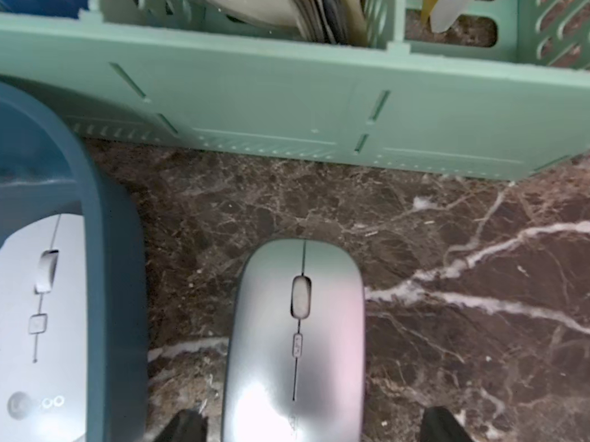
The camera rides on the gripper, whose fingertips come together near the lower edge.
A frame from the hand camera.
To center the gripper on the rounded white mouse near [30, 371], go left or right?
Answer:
left
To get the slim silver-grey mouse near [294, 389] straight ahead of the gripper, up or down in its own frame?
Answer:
down
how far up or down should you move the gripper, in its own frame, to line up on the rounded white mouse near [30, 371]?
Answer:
down 0.9 in
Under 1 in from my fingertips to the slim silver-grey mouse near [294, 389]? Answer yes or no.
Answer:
no
